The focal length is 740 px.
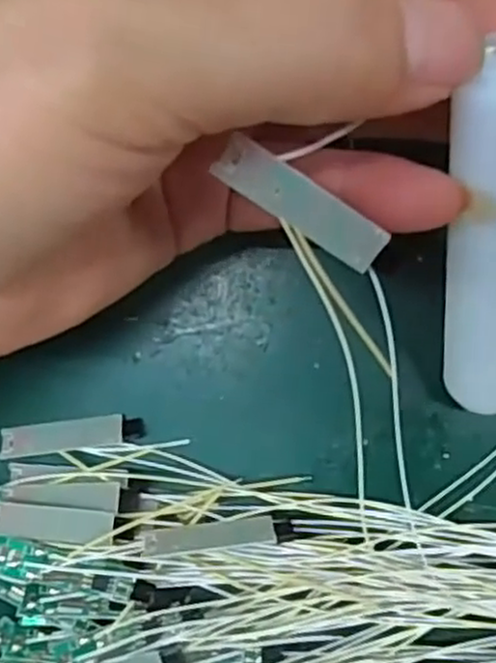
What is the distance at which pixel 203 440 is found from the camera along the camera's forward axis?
0.20 metres

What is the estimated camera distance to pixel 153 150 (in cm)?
10.3

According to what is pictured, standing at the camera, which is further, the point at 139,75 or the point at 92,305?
the point at 92,305

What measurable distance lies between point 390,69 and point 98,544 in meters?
0.13

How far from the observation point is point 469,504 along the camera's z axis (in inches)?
7.47

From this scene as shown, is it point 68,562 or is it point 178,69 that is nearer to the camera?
point 178,69

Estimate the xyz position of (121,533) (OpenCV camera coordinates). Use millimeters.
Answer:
(-31, 49, 180)

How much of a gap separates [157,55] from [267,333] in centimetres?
10.7

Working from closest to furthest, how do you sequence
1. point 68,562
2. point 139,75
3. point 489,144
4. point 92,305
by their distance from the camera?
point 139,75 < point 489,144 < point 92,305 < point 68,562

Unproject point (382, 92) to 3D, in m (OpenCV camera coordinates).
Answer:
(0.019, -0.034, 0.106)

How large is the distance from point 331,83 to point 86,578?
0.13 meters

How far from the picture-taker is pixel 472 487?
0.622 ft

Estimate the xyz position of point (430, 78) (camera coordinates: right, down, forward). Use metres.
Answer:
(0.027, -0.038, 0.110)

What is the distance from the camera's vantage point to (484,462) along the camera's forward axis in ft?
0.62

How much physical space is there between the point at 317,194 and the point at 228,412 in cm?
8.5

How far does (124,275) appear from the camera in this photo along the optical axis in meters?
0.15

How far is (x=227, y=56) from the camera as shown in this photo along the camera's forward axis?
95mm

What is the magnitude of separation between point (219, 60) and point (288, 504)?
0.395 ft

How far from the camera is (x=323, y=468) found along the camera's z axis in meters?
0.20

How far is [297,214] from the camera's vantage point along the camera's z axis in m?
0.12

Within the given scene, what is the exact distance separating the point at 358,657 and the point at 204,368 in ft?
0.27

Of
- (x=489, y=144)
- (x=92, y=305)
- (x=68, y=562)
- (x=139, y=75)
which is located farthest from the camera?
(x=68, y=562)

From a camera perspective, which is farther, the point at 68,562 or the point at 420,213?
the point at 68,562
